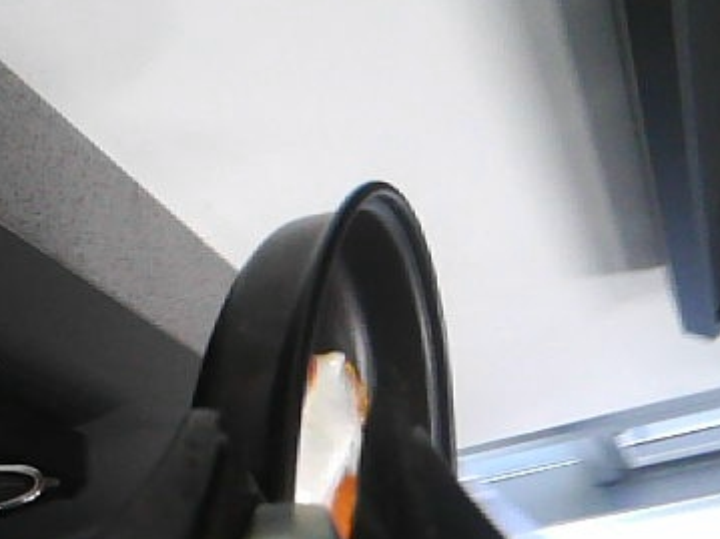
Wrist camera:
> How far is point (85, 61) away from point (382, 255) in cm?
35.7 cm
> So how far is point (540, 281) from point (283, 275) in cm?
72.3 cm
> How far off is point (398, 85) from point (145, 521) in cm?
52.0 cm
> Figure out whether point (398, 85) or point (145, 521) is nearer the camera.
Point (145, 521)
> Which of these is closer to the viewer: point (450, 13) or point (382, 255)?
Point (382, 255)
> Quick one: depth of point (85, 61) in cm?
53.6 cm
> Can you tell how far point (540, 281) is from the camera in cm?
86.5 cm
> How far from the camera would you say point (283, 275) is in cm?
16.3 cm
